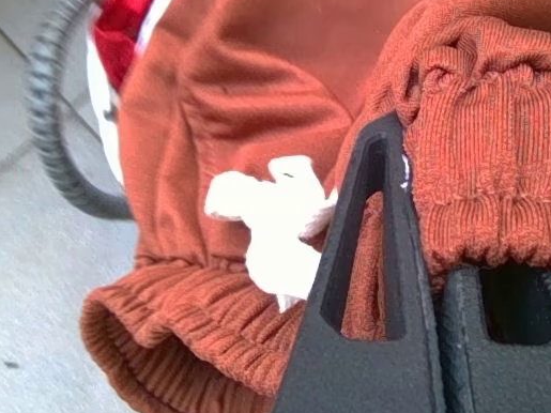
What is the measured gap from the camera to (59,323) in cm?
73.0

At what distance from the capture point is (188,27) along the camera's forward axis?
34.4 centimetres

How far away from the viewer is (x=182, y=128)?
1.129 ft

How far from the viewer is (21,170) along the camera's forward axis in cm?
71.1

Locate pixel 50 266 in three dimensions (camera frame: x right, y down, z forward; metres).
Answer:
(-0.217, 0.058, 0.723)

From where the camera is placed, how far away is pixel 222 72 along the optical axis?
325 mm

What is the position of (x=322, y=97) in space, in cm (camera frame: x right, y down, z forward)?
(2.2, -4.9, 31.2)

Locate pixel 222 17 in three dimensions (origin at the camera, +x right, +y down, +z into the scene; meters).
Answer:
(-0.023, -0.087, 0.320)

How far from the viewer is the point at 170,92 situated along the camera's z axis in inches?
13.86

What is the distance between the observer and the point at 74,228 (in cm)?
72.7

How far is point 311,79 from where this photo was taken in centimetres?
32.1

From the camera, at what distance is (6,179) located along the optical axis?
0.707m
